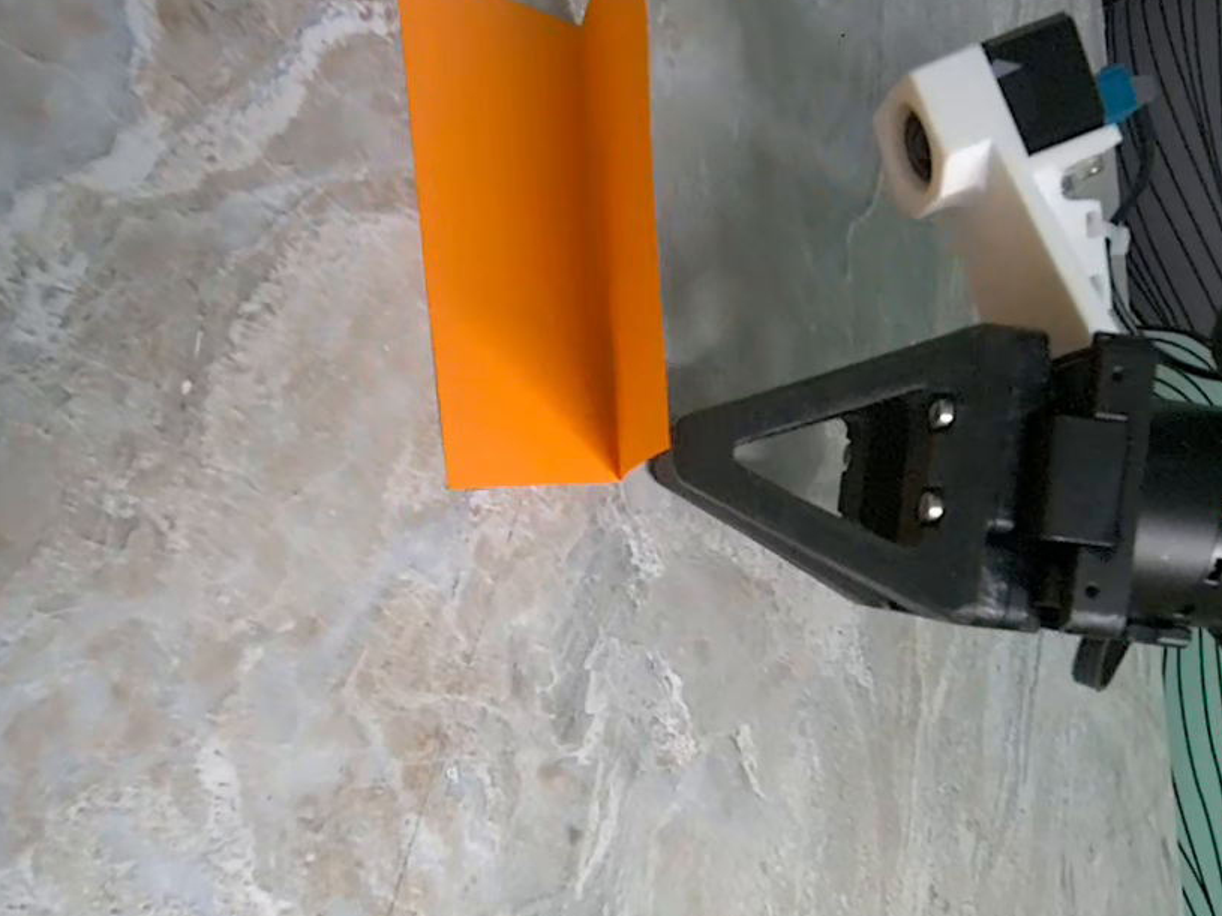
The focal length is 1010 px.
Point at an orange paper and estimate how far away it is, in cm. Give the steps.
Position in the image: (530, 96)
Endpoints: (522, 5), (563, 483)
Span in the image = sqrt((563 - 522)^2 + (483 - 5)^2) = 480 px
True span: about 12.0 cm
Distance from the camera = focal length * true span / span in the image = 1010 * 12.0 / 480 = 25.2 cm
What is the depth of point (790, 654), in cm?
34.0
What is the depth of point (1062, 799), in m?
0.507
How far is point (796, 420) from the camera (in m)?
0.251
